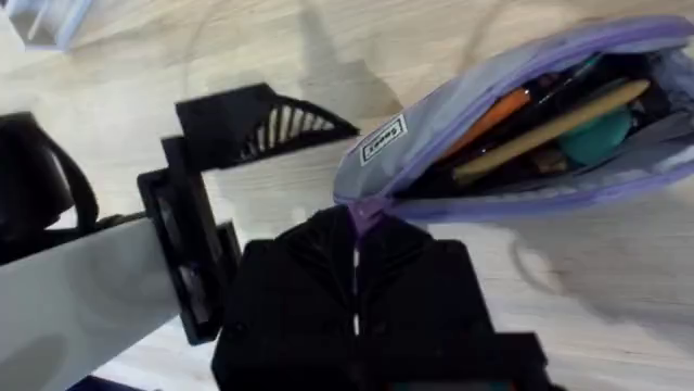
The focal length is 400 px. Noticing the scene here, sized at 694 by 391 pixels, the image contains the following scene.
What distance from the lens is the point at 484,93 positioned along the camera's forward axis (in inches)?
7.61

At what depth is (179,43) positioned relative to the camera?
394mm

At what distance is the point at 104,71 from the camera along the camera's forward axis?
0.45m

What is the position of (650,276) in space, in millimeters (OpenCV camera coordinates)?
(205, 60, 272)

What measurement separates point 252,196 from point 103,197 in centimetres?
24.8

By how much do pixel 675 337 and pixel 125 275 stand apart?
34.9 cm

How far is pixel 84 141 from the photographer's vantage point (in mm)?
505

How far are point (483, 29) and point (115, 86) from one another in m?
0.40

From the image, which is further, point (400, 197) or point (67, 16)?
point (67, 16)

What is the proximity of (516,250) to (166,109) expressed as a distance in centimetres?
37.2

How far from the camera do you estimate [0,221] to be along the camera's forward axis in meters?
0.18

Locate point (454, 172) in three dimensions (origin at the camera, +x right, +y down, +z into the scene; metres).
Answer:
(0.066, -0.011, 0.255)

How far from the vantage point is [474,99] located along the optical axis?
0.20 m

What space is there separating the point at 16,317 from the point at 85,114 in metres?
0.42

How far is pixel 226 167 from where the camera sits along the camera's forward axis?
0.724ft

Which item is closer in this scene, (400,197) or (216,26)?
(400,197)

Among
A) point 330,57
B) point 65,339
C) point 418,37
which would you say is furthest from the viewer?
point 330,57

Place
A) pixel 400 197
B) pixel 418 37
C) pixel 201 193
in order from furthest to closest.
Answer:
1. pixel 418 37
2. pixel 400 197
3. pixel 201 193

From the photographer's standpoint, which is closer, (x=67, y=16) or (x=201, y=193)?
(x=201, y=193)

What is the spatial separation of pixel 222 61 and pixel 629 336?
1.333 ft

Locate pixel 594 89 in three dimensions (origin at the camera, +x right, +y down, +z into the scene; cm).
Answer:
(14.3, -5.9, 23.3)

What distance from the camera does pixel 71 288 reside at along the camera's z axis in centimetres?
16.7

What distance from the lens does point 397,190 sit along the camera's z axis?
23.6 centimetres
